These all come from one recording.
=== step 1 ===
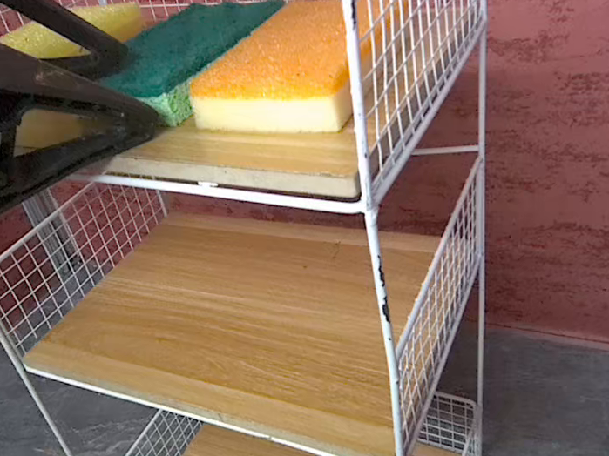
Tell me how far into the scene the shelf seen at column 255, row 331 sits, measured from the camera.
40.2 cm
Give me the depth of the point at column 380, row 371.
34.9 cm
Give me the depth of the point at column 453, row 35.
30.4 cm
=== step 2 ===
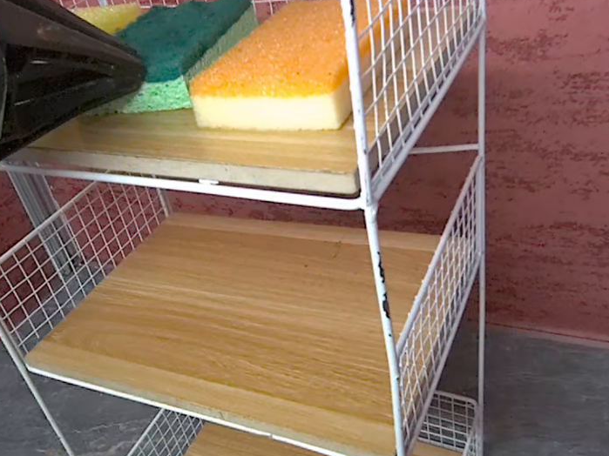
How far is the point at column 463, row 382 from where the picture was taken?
64.7 cm
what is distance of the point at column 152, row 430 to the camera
67.6 cm
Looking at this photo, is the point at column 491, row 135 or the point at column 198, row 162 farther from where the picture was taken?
The point at column 491, row 135
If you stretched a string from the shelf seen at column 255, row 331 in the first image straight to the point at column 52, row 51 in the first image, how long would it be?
20.3 cm
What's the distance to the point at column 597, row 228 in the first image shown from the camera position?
60.4 cm
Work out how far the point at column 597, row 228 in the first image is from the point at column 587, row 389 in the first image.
16.1 cm
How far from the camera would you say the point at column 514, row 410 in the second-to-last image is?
61.2 cm
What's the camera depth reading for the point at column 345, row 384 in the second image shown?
34.8 cm
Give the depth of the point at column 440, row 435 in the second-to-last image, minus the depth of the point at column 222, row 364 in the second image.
20.3 cm
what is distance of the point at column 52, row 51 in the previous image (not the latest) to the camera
29.9 cm
